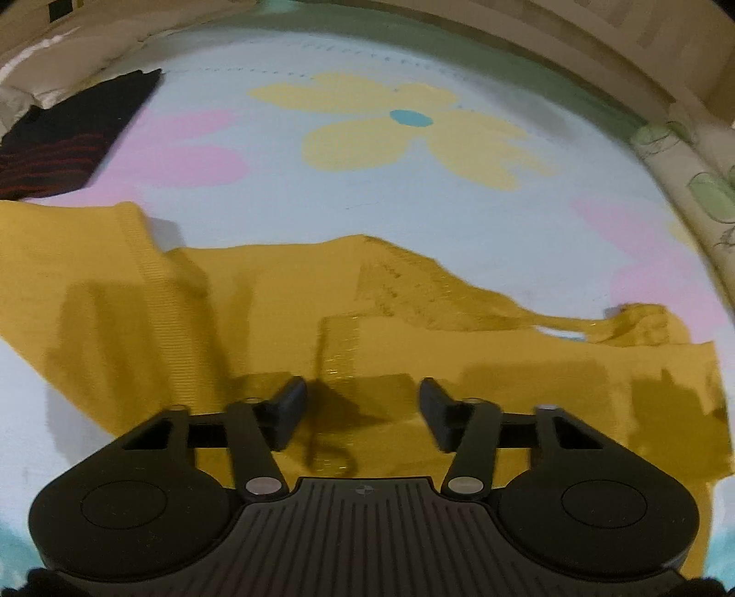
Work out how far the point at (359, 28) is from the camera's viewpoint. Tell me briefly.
About 54.0 centimetres from the camera.

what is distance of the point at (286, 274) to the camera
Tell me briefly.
About 19.0 centimetres from the camera.

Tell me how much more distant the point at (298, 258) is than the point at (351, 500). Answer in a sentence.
I'd say 14.0 centimetres.

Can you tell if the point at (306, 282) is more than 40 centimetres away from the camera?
No.

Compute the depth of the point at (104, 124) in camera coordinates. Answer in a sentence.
The camera is 24.1 centimetres from the point at (104, 124).

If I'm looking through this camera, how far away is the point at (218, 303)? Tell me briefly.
Somewhere near 16.8 centimetres.

